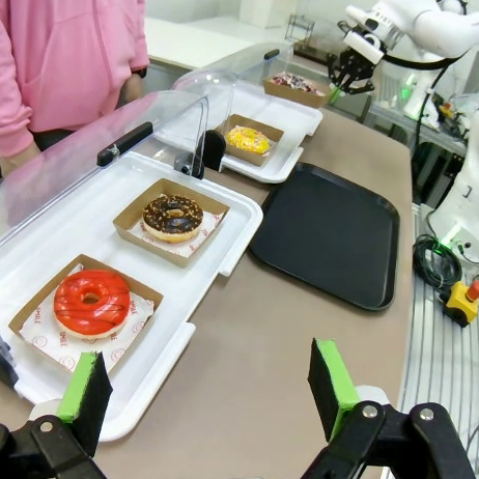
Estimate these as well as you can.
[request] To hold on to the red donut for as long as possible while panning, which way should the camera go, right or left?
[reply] left
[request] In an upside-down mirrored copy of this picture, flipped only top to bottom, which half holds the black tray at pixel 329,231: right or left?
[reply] right
